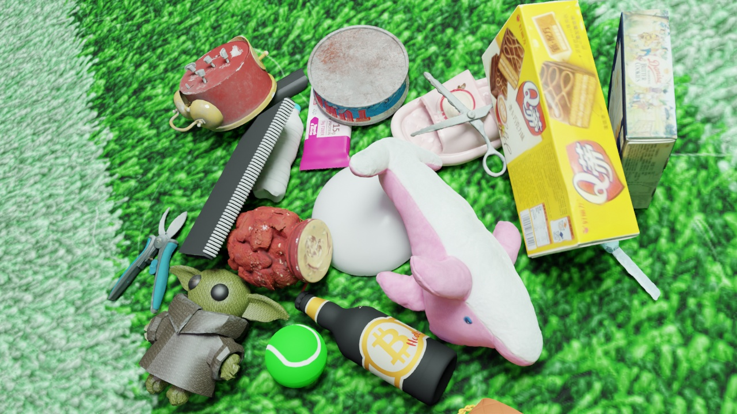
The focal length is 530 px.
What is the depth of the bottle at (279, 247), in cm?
60.2
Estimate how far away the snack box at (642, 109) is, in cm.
52.4
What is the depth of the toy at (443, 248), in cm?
53.8
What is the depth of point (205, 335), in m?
0.56
